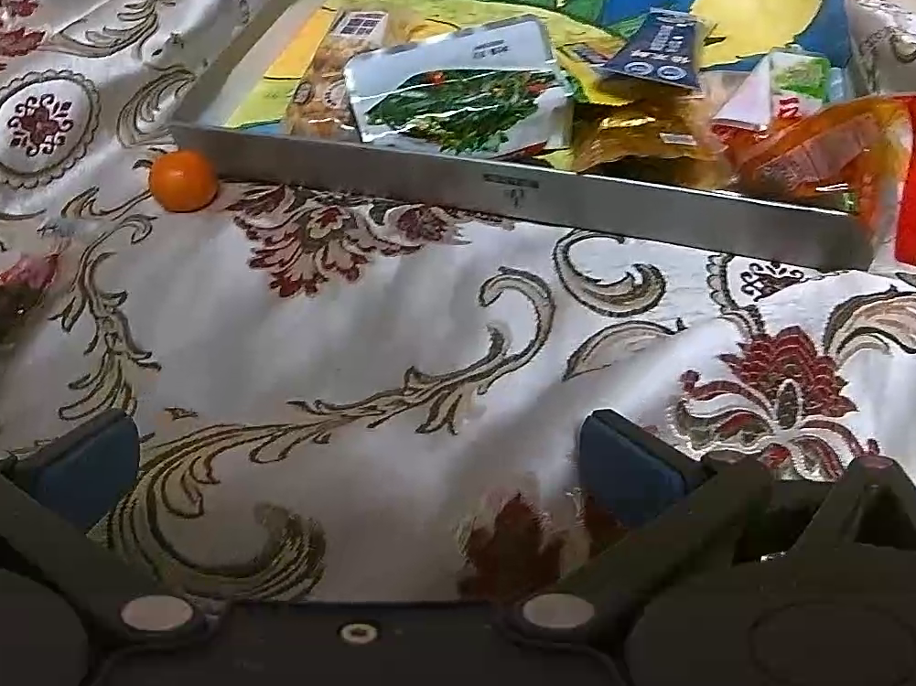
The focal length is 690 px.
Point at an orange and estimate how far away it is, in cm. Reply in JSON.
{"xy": [180, 179], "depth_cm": 32.1}
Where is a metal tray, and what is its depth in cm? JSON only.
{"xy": [811, 237], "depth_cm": 23.6}
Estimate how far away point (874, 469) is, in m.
0.07
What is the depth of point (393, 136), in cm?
30.1
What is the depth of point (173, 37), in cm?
41.9
